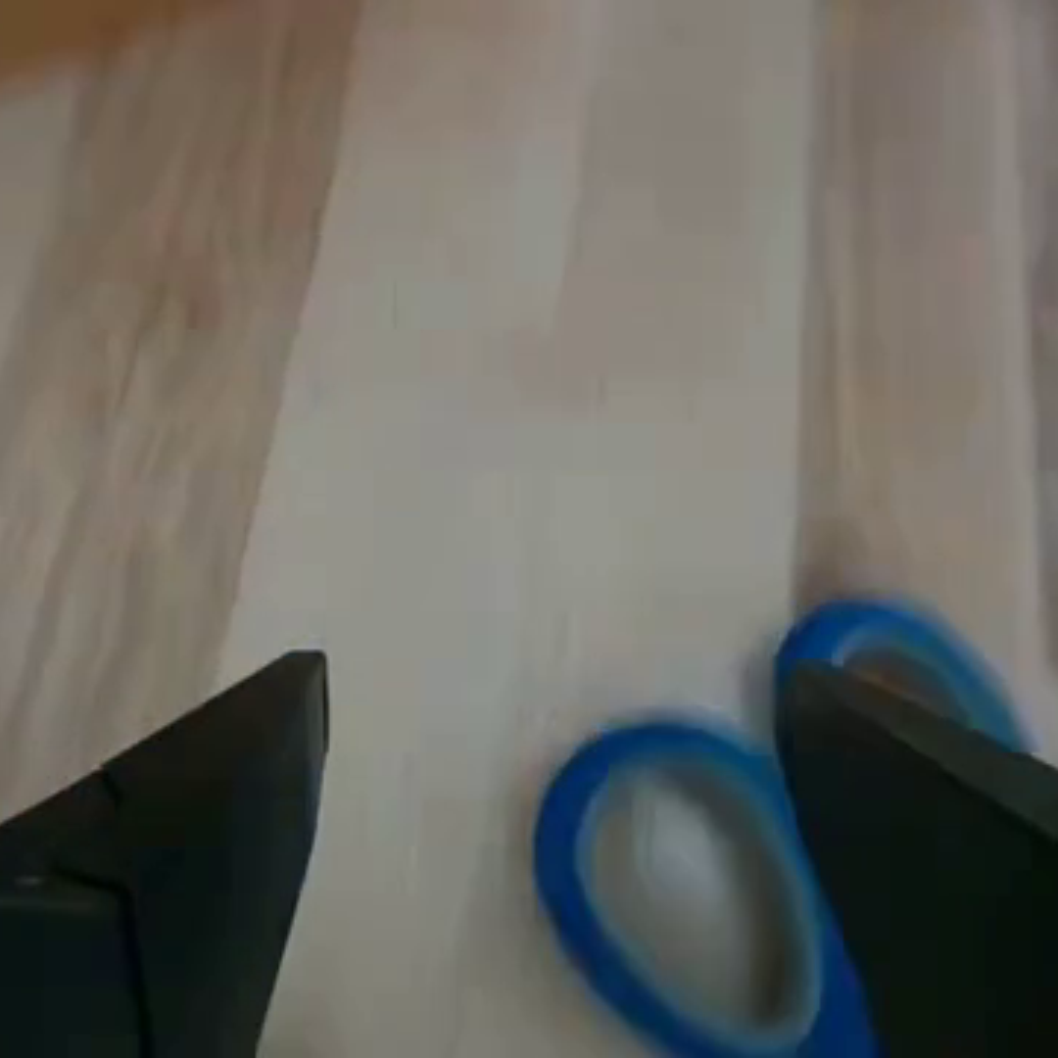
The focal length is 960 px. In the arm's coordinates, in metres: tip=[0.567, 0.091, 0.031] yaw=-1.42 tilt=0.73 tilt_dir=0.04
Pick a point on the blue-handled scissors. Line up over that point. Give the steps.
Blue-handled scissors: pixel (706, 880)
Going straight down, the gripper lands at: (511, 746)
Gap right in the image: about 0.029 m
Gap up in the image: about -0.020 m
Image right, in the arm's axes = (cos(yaw), sin(yaw)) = (cos(-1.42), sin(-1.42)) = (0.150, -0.989)
Image up, in the arm's axes = (-sin(yaw), cos(yaw)) = (0.989, 0.150)
Move = gap right * image right + gap up * image up = 0.029 * (0.150, -0.989) + (-0.020) * (0.989, 0.150) = (-0.015, -0.032) m
New position = tip + move = (0.567, 0.091) + (-0.015, -0.032) = (0.552, 0.059) m
Distance to move = sqrt((-0.015)^2 + (-0.032)^2) = 0.035 m
Lined up to begin with (within 0.02 m)? 0.035 >= 0.02, so no
